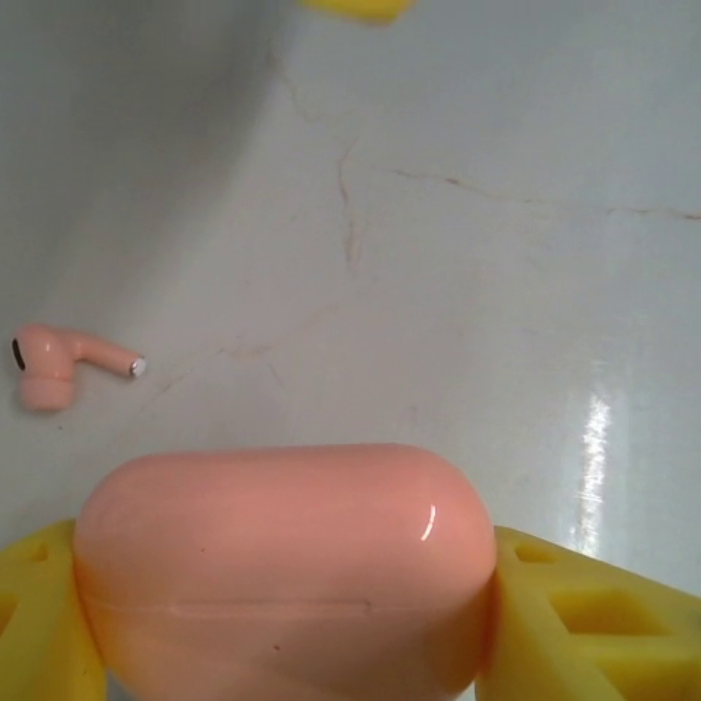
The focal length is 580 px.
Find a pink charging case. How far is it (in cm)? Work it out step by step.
Location: (288, 573)
Opposite edges: (76, 573), (491, 573)
Apparent size = 491 - 76 = 415 px
Actual size ~ 5.4 cm
Depth = focal length * actual size / apparent size = 580 * 5.4 / 415 = 7.5 cm
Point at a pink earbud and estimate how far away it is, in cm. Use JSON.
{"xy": [48, 351], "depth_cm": 13.9}
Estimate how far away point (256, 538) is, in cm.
7.2
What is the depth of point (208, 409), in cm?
14.8
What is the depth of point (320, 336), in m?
0.156
